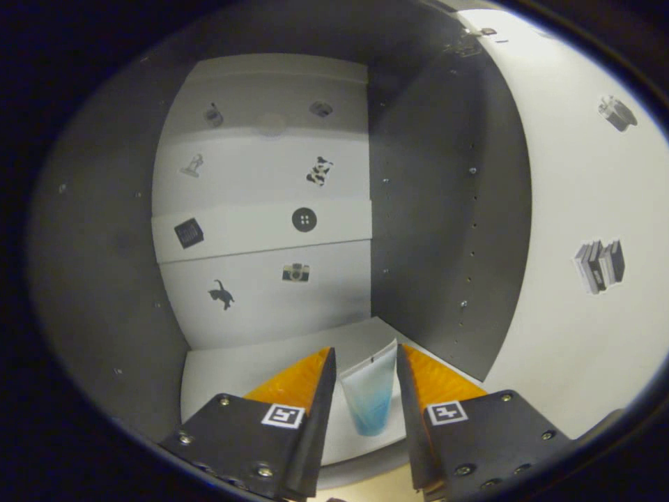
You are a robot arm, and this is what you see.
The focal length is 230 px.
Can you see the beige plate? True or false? false
